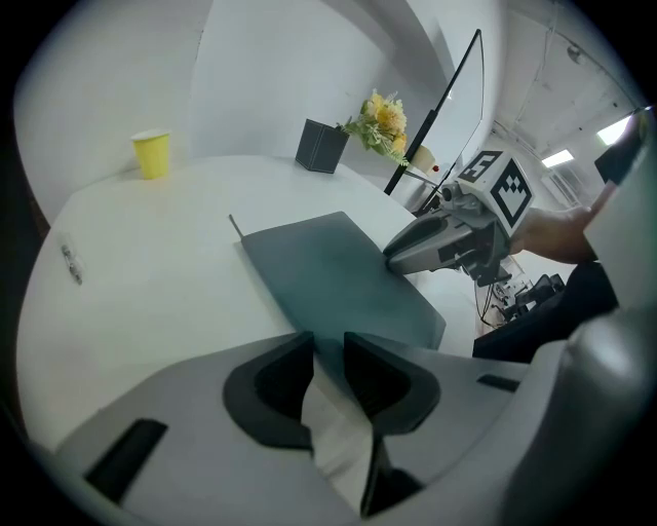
[INFO] pixel <291, 327> distance from viewpoint (cm): 12.1
[INFO] pixel <419, 189> camera range (cm): 174.0
[INFO] pixel <425, 354> vs pixel <452, 239> closest: pixel <425, 354>
[INFO] front-most of pixel <442, 287>, pixel <449, 249>: pixel <449, 249>
[INFO] depth at pixel <385, 322> (cm): 13.7
